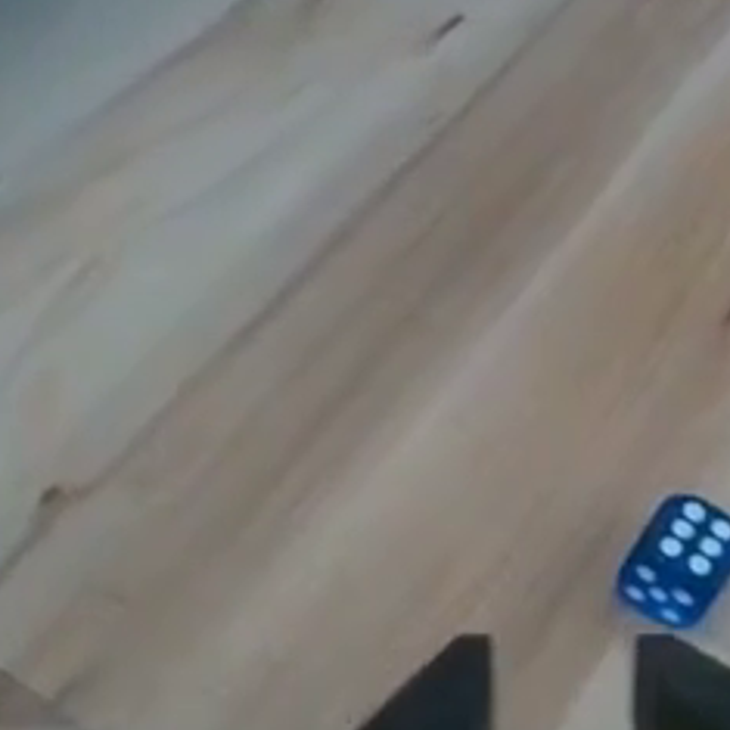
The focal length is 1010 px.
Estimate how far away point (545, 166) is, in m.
0.195
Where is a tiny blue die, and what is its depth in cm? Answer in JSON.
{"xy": [684, 560], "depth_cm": 14.0}
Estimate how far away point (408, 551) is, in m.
0.148
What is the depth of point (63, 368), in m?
0.157
